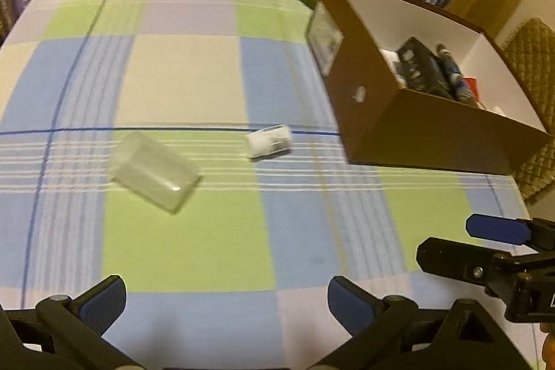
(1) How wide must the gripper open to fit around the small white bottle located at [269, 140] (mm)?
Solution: around 29 mm
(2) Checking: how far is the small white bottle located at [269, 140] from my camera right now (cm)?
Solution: around 32.6 cm
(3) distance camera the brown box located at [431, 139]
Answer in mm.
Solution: around 313 mm
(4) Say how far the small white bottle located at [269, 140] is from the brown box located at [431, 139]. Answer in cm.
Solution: around 18.5 cm
